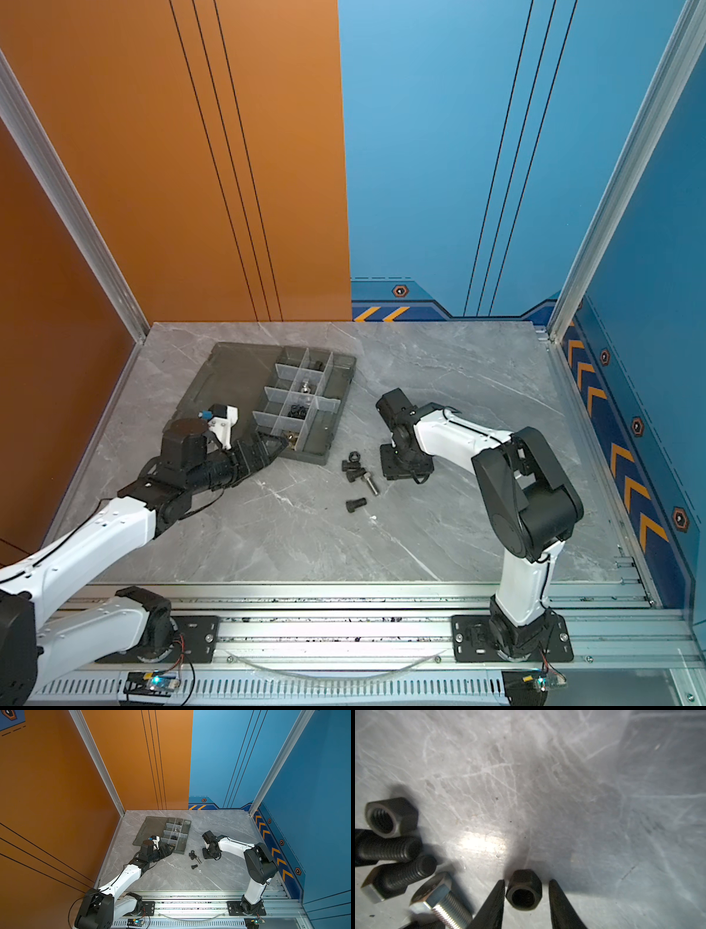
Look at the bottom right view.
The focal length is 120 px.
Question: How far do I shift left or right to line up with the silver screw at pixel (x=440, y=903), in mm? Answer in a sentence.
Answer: The sideways correction needed to align the end effector with the silver screw at pixel (x=440, y=903) is 63 mm to the left.

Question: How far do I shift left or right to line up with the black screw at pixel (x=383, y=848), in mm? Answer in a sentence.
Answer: The sideways correction needed to align the end effector with the black screw at pixel (x=383, y=848) is 96 mm to the left.

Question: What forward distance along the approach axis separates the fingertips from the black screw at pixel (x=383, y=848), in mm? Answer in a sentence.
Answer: Along the tool axis, the black screw at pixel (x=383, y=848) sits beyond the tool tip by 5 mm.

